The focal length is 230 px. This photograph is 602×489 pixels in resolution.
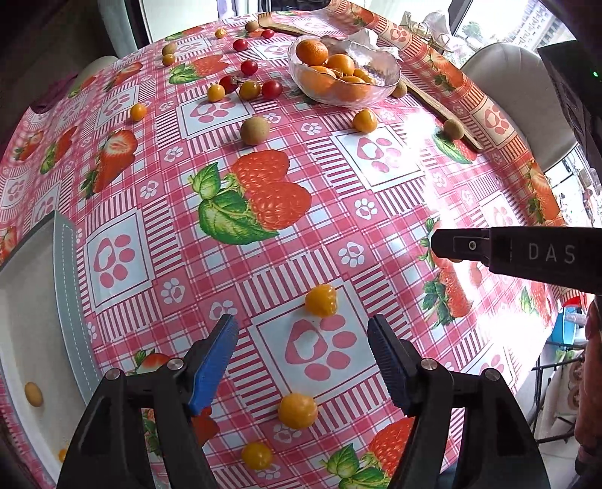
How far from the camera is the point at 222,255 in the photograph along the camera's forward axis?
0.507 feet

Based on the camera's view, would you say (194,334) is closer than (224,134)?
Yes

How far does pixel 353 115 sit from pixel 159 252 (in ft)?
0.737

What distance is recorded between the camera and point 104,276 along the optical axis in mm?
138

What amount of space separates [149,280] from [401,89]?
332 mm

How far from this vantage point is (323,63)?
0.629ft

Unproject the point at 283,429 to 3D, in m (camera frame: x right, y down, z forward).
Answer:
(-0.014, 0.117, 0.126)

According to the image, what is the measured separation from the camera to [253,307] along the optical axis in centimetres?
14.8

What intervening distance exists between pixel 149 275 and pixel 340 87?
0.223 m

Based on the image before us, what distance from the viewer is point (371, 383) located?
0.461 feet

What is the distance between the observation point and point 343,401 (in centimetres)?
13.5

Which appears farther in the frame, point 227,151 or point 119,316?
point 227,151

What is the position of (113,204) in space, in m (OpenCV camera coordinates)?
(-0.172, -0.047, 0.154)

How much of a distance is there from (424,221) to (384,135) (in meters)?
0.098

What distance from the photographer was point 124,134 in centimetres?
17.7

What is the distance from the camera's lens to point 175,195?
16.4 centimetres

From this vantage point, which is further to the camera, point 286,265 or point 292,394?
point 286,265
